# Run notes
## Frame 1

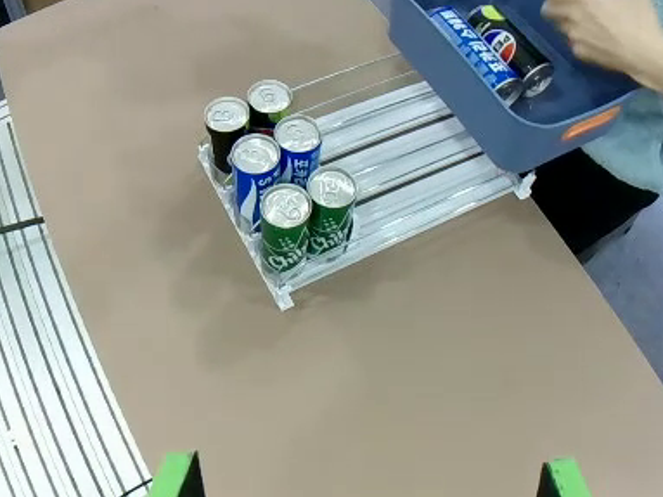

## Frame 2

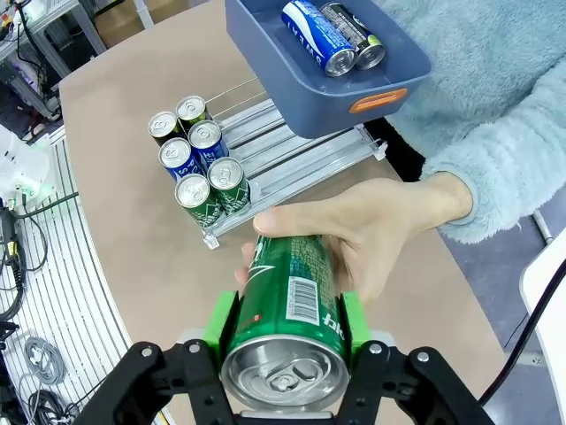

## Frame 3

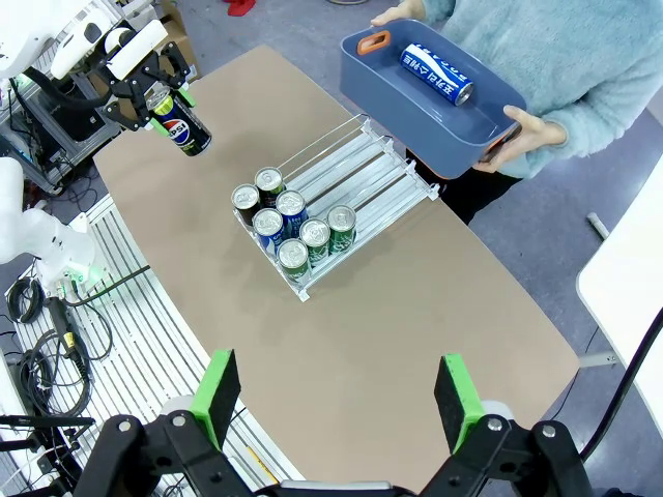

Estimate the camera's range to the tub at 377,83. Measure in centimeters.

52.9 cm

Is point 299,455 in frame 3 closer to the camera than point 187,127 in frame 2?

nope

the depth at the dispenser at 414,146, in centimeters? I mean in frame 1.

84.3 cm

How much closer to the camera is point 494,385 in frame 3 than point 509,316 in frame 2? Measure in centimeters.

67.1 cm

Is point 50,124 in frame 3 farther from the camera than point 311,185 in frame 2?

yep

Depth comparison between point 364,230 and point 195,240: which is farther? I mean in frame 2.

point 195,240

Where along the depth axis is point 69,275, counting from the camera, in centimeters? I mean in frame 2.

68.3 cm

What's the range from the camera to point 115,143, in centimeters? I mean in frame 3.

86.6 cm

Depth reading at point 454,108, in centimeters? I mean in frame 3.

60.9 cm

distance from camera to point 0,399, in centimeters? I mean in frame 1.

77.2 cm

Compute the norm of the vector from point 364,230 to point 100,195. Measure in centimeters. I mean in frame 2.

58.3 cm

